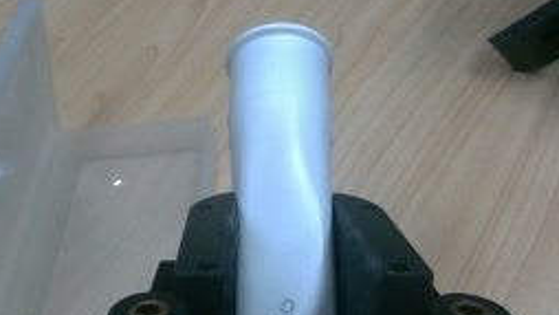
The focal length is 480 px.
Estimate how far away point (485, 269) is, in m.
0.168
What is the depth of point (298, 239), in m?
0.090
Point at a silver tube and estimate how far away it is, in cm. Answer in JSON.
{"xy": [282, 230], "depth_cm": 9.1}
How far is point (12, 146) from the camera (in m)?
0.158
